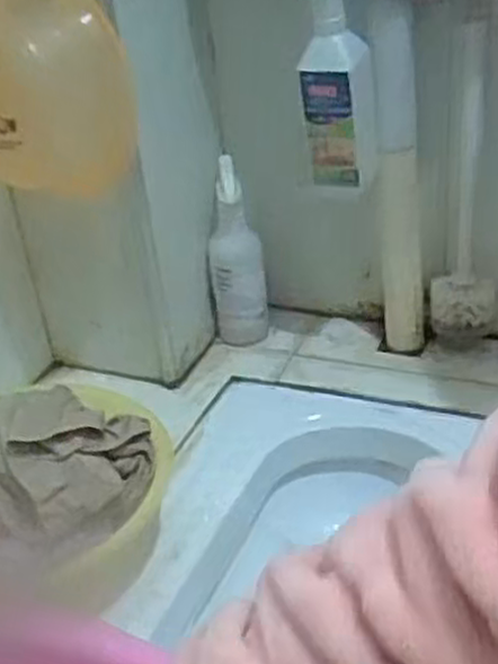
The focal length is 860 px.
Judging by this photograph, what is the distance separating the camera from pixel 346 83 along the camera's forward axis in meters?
0.87

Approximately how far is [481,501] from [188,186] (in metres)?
0.82

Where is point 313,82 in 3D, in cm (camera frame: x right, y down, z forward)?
(6.5, -24.8, 86.7)

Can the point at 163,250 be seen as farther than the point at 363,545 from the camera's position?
Yes

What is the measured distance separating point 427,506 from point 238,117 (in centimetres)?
82.0

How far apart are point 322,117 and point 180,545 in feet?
1.52

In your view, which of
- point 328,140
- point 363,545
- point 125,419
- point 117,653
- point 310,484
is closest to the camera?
point 363,545

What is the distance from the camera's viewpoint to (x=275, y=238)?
3.803 ft

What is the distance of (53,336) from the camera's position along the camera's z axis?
107.3 centimetres

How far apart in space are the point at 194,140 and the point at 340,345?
1.038 feet

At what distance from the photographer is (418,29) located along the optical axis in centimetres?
88.4

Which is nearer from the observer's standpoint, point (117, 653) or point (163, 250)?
point (117, 653)

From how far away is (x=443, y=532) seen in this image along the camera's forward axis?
0.27m

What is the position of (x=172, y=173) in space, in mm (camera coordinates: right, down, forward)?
(-91, -189, 1032)

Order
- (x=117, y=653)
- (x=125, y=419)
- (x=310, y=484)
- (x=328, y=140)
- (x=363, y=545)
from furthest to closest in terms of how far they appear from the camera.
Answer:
(x=310, y=484), (x=328, y=140), (x=125, y=419), (x=117, y=653), (x=363, y=545)

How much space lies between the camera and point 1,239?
3.137 ft

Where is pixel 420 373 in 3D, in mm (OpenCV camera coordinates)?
(213, 52, 1063)

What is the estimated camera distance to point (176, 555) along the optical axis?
2.809 ft

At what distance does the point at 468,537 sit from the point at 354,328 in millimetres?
882

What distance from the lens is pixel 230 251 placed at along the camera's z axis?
107.7 centimetres

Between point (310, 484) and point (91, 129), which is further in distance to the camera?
point (310, 484)

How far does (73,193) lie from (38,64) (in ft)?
0.57

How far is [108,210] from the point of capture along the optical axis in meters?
0.98
